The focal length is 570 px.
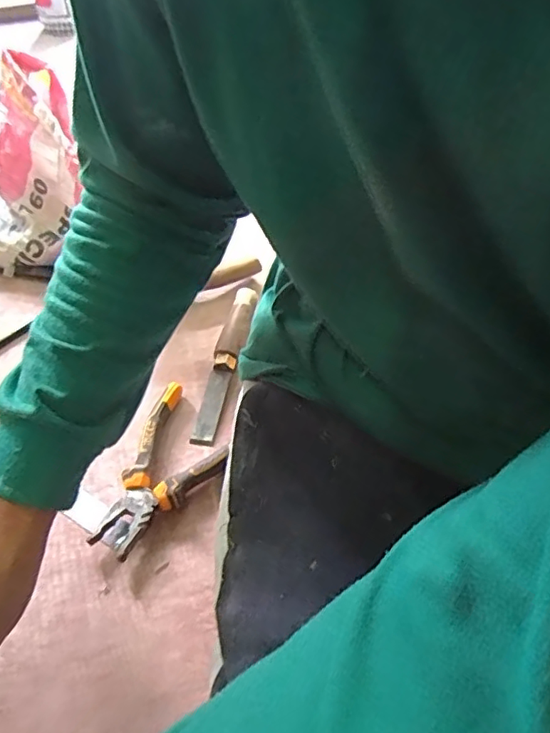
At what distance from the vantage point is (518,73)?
16.9 centimetres

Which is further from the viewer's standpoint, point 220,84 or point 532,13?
point 220,84

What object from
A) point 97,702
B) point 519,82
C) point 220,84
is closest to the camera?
point 519,82

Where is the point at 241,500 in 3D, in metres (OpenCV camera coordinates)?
(-0.021, 0.085, 0.359)

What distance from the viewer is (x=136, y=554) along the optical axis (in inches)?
19.38

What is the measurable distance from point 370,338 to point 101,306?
0.180 meters

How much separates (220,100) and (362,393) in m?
0.178

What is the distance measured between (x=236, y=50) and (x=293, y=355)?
0.199 meters

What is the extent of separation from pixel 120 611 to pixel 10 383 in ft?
0.706

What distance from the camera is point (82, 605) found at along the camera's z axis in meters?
0.467

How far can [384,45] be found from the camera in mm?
194

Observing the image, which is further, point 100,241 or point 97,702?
point 97,702

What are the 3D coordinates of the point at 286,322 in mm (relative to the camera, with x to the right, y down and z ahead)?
(8, -31, 404)

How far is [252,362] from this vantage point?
42.1 centimetres

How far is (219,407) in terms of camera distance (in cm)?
59.3

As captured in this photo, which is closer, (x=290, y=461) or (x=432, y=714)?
(x=432, y=714)

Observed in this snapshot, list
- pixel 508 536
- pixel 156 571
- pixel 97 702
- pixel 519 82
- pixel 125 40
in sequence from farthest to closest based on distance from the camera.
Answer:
pixel 156 571 > pixel 97 702 > pixel 125 40 > pixel 519 82 > pixel 508 536

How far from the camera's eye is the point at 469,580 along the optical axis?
0.159m

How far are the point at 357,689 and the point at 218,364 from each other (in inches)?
18.23

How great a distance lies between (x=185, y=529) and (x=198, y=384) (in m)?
0.169

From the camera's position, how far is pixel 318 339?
368 mm

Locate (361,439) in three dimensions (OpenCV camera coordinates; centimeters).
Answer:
(5.3, 4.5, 34.5)

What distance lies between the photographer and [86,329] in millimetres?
364
